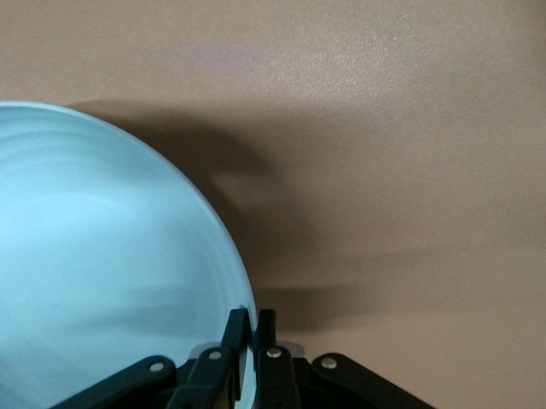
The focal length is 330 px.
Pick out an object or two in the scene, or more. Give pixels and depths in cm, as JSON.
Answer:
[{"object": "blue plate", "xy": [102, 256], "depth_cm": 17.2}]

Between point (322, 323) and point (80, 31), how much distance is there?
0.608 ft

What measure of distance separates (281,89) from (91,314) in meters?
0.157

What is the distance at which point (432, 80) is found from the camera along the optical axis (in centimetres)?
14.5

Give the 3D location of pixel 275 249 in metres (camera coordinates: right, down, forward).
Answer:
(0.000, 0.022, 0.171)

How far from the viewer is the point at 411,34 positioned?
0.141 metres

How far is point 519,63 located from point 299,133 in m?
0.100

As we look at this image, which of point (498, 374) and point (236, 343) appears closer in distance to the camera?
point (236, 343)

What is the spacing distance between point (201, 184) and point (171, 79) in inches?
1.97

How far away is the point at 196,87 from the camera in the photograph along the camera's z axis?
15.0 cm

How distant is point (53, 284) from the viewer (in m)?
0.178

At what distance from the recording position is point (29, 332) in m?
0.185

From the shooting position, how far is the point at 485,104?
0.483ft

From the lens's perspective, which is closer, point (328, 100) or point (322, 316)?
point (328, 100)

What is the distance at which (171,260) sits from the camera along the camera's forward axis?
17.0 cm

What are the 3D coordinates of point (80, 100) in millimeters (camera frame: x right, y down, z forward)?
(-91, -50, 154)

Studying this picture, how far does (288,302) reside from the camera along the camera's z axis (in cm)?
17.9
